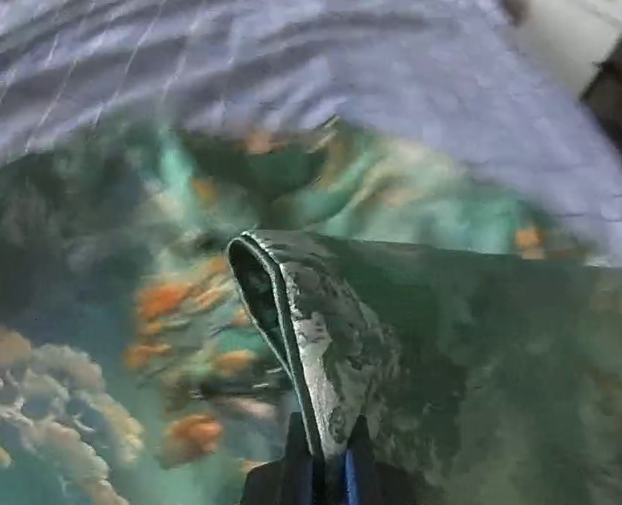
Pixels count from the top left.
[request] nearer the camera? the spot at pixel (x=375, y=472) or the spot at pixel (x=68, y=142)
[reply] spot at pixel (x=375, y=472)
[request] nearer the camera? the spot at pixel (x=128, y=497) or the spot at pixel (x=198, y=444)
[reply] spot at pixel (x=128, y=497)
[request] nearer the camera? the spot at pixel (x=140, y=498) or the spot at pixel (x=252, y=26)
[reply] spot at pixel (x=140, y=498)
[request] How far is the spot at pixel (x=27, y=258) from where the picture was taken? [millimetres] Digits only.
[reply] 225
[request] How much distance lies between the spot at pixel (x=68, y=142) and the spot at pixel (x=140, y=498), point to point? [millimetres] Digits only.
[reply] 225
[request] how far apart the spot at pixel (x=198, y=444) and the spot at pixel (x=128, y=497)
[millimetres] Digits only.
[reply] 43
